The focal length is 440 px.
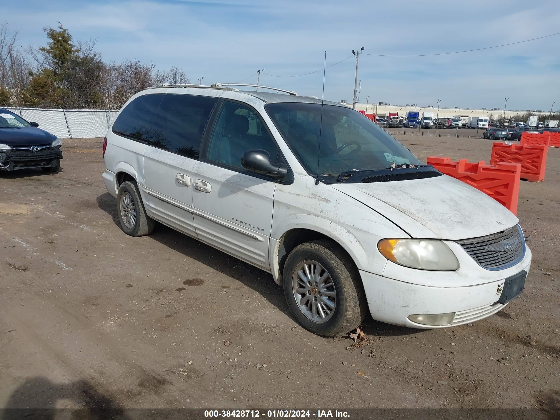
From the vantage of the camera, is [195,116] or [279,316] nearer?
[279,316]

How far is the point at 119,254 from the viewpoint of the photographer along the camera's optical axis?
540 cm

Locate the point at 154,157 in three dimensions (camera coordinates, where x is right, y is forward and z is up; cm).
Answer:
(-147, 514, 62)

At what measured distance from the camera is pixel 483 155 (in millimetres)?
23203

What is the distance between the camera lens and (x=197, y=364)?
3.20m

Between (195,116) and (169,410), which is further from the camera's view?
(195,116)

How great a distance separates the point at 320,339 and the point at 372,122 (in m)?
2.55

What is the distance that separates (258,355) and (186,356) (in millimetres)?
536

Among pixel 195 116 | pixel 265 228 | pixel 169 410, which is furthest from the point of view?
pixel 195 116

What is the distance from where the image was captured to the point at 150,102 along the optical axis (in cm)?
562

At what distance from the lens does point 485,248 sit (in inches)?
128

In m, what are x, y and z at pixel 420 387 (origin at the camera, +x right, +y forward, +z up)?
(0.98, 3.04, -1.23)

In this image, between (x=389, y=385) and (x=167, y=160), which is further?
(x=167, y=160)

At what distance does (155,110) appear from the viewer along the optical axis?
17.8ft

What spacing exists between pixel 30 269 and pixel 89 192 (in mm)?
4487

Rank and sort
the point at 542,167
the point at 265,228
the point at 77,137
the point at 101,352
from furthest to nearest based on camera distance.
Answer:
1. the point at 77,137
2. the point at 542,167
3. the point at 265,228
4. the point at 101,352

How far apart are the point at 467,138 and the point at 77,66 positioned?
38475 mm

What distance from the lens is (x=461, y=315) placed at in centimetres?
314

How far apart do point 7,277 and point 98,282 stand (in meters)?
0.98

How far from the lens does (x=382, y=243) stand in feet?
10.2

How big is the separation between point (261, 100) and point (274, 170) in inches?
36.3

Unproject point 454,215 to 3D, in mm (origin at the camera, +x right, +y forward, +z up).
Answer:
(1340, 3357, -41)

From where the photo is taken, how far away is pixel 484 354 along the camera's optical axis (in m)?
3.48
